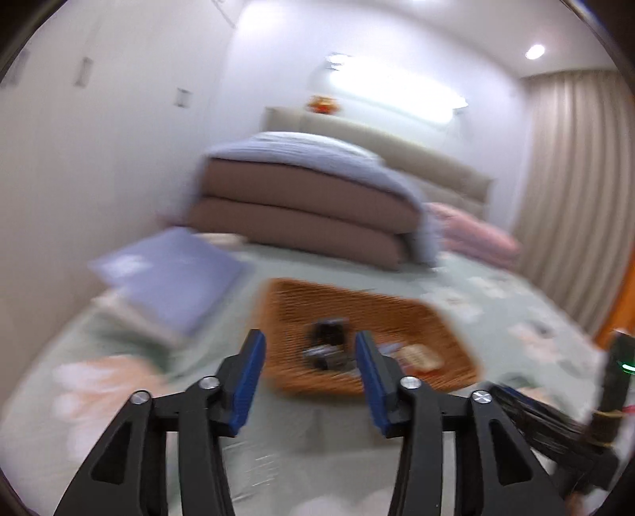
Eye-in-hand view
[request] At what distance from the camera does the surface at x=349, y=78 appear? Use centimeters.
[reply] 145.4 centimeters
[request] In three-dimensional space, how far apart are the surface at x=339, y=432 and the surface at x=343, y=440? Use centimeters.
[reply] 1.1 centimeters
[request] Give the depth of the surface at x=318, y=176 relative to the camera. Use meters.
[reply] 0.597 meters
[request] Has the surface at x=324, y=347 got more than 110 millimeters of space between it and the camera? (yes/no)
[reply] yes
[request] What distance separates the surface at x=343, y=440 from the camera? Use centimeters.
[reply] 20.4 centimeters
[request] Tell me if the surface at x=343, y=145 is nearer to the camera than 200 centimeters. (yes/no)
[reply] yes
